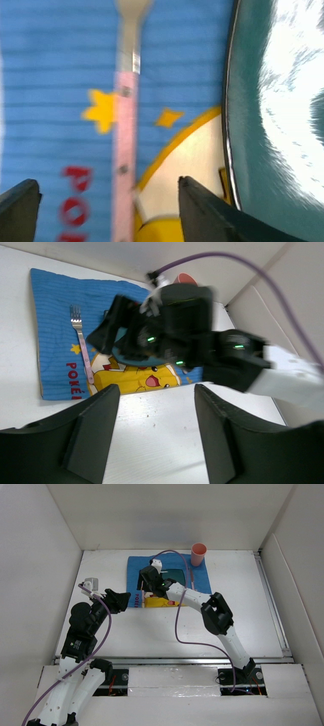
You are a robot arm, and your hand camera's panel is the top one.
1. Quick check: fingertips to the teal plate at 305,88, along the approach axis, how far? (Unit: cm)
5.5 centimetres from the fingertips.
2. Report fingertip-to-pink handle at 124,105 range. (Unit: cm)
approx 7.9 centimetres
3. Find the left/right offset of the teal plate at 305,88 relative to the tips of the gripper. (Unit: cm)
10.5 centimetres right or so.
